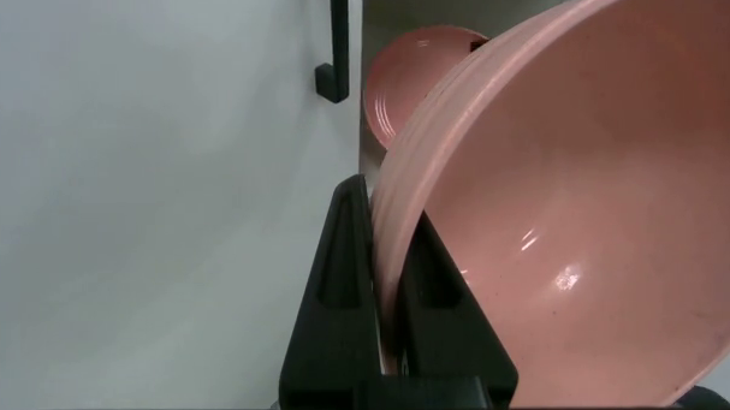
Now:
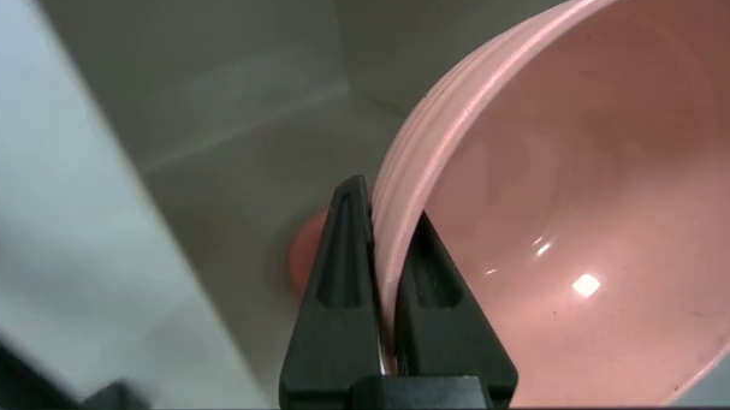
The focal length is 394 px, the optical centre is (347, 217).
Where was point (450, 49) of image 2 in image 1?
out of view
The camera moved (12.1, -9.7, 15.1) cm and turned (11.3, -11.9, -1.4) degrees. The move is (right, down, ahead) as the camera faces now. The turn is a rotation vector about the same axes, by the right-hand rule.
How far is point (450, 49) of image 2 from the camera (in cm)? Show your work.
Match in image 1: out of view, so can't triangulate
Depth by eye: about 46.6 cm
